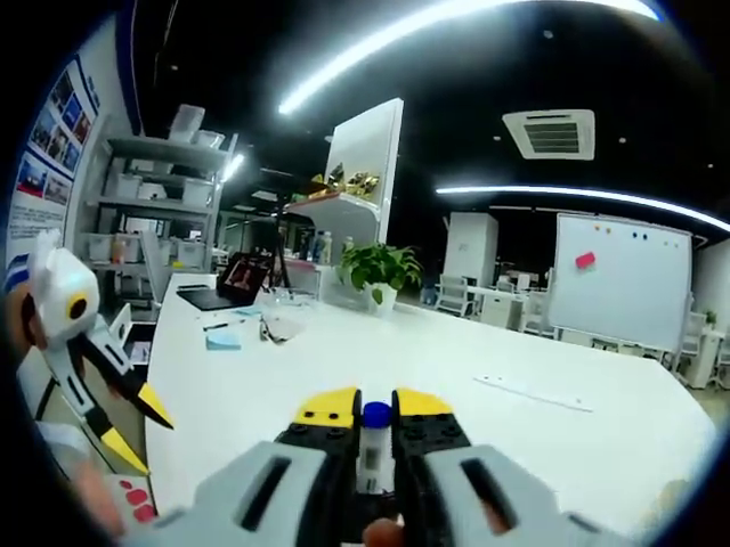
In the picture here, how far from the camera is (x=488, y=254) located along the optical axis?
17.793ft

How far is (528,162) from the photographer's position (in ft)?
8.354

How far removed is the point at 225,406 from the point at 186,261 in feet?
7.569

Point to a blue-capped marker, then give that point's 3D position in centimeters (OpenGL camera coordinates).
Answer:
(375,445), at (0.0, -8.3, -9.5)

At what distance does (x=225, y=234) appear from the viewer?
6.062m

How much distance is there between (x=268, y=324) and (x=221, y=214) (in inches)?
282.26

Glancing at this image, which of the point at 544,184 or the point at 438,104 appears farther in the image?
the point at 544,184

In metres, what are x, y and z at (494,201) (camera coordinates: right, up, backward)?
(2.749, 1.687, -4.920)

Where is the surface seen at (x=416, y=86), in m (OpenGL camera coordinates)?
(0.398, 1.825, -1.785)

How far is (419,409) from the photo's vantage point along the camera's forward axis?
0.281 feet

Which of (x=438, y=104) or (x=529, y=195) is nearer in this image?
(x=438, y=104)

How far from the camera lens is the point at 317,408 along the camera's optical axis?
0.257 feet

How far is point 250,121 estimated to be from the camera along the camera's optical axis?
2655 mm

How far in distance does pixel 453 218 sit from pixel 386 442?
633.3 cm

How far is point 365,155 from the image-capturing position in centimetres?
147.0

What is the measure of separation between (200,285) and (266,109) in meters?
2.750

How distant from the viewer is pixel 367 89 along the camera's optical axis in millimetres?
1972

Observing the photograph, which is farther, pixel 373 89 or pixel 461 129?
pixel 461 129
